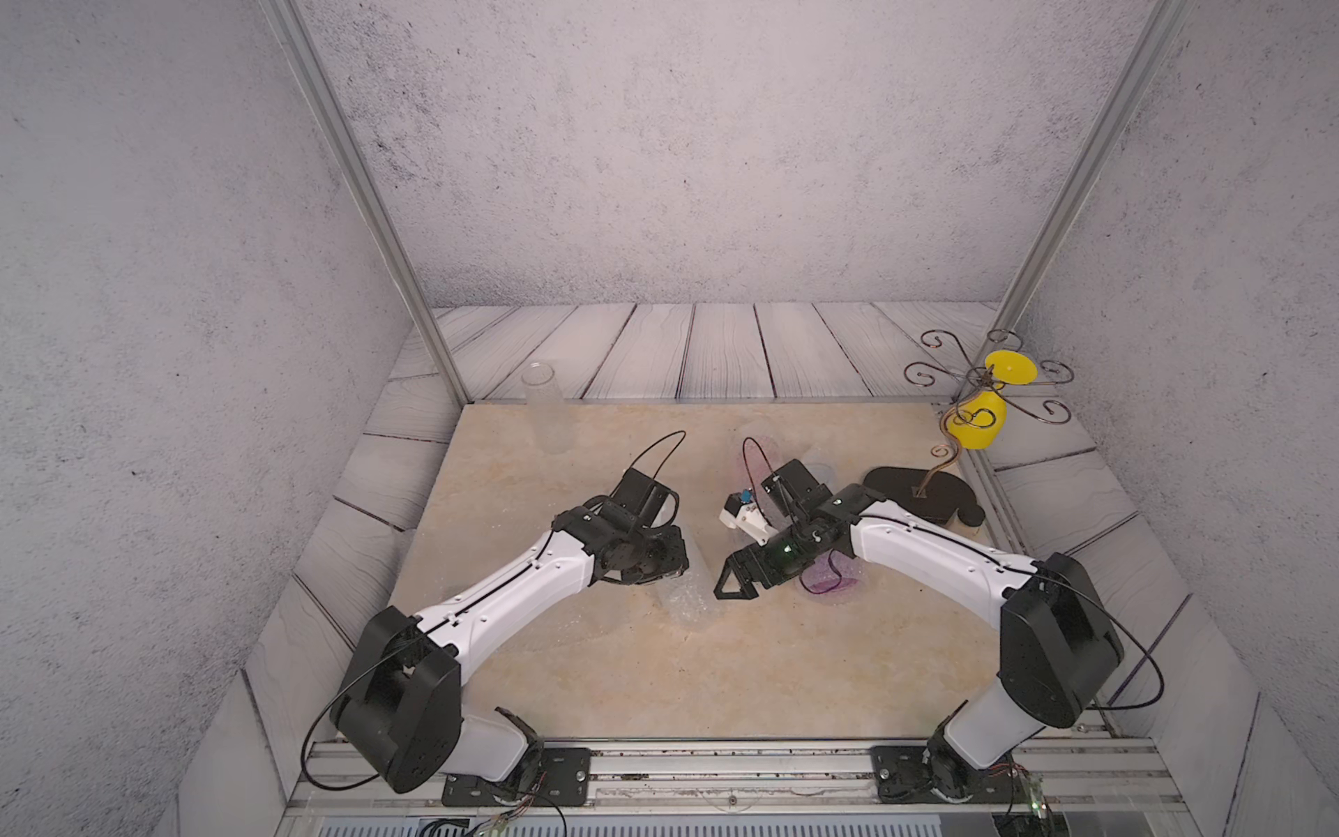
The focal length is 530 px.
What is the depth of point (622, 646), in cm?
87.3
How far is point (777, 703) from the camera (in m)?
0.82
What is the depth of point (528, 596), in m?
0.50
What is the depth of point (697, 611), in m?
0.91
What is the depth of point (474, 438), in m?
1.18
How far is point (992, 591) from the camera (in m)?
0.48
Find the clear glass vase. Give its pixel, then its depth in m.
(550, 415), 1.188 m
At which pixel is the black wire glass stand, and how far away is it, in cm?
(979, 394), 84.3 cm
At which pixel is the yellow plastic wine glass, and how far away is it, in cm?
(976, 425), 74.7 cm
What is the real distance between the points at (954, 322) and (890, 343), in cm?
13.2
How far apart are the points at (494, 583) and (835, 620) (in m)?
0.62
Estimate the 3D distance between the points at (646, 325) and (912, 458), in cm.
63.6
